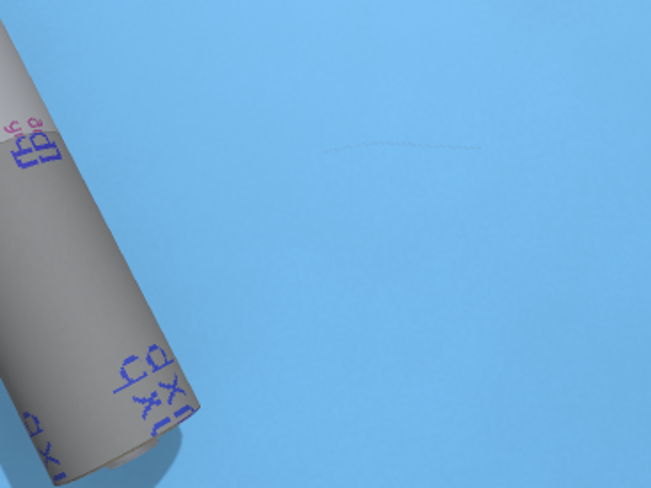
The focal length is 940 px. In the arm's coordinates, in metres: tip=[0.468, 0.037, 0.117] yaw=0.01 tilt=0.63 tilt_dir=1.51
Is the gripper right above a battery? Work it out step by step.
Battery: pixel (6, 206)
Where the gripper would land if it went straight down: (313, 427)
Error right in the picture ≈ -0.039 m
Error up in the picture ≈ 0.029 m
Picture right, in the arm's axes = (cos(yaw), sin(yaw)) = (cos(0.01), sin(0.01)) = (1.000, 0.010)
Picture up, in the arm's axes = (-sin(yaw), cos(yaw)) = (-0.010, 1.000)
Move = error right · picture right + error up · picture up = -0.039 · (1.000, 0.010) + 0.029 · (-0.010, 1.000) = (-0.039, 0.029) m
Target = tip + move = (0.468, 0.037) + (-0.039, 0.029) = (0.429, 0.066) m
Length of the move = √((-0.039)² + 0.029²) = 0.049 m
Lined up (within 0.02 m)? 0.049 ≥ 0.02, so no
